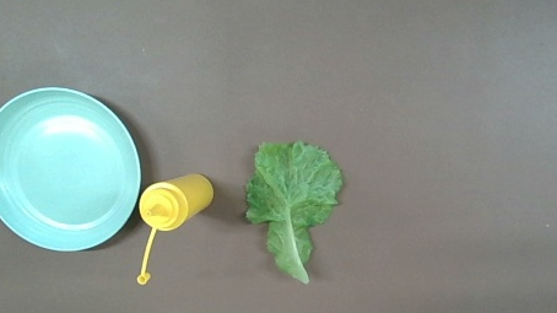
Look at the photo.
Pushing it away from the image centre, which direction does the mint-green plate at [59, 171] go: left or right? Answer: left
When swapping the green lettuce leaf and the yellow squeeze bottle at [178, 201], which object travels toward the right of the frame: the green lettuce leaf or the yellow squeeze bottle at [178, 201]? Answer: the yellow squeeze bottle
Turning the picture a quarter turn clockwise, is the yellow squeeze bottle at [178, 201] then below or above the green lettuce leaf? Answer: above
